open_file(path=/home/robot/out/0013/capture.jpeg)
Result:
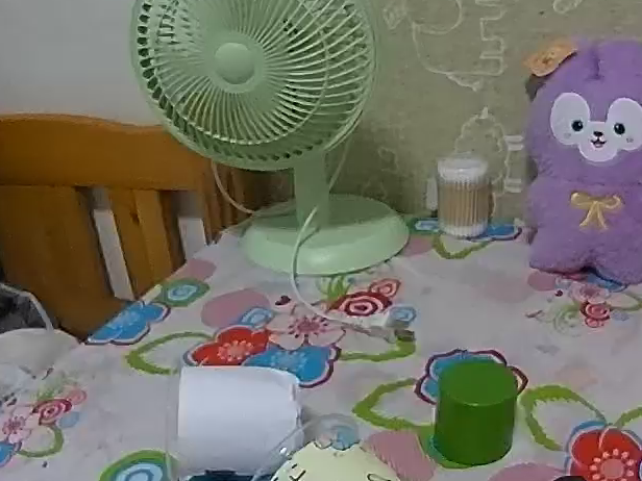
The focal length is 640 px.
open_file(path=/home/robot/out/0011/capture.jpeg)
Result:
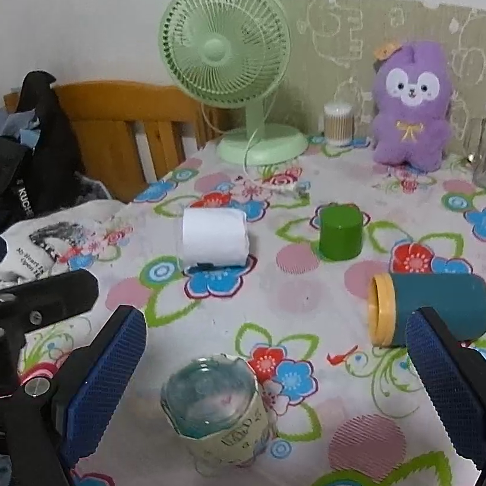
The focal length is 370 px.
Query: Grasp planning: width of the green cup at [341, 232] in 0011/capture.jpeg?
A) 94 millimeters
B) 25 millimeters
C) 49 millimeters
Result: C) 49 millimeters
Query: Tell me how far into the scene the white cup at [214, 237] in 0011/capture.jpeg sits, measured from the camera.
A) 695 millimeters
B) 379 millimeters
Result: B) 379 millimeters
